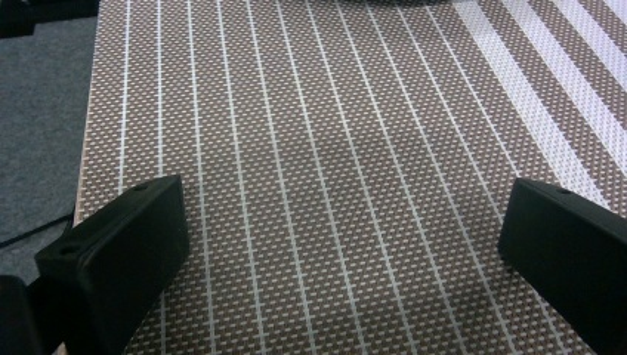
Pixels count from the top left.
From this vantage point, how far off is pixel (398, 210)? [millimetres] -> About 99 millimetres from the camera.
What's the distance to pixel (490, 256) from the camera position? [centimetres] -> 9 centimetres from the camera.
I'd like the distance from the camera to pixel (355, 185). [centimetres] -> Somewhere near 10 centimetres.
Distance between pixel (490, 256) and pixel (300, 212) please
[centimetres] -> approx 6 centimetres
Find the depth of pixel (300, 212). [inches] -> It's about 4 inches away.
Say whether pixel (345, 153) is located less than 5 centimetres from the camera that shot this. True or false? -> False
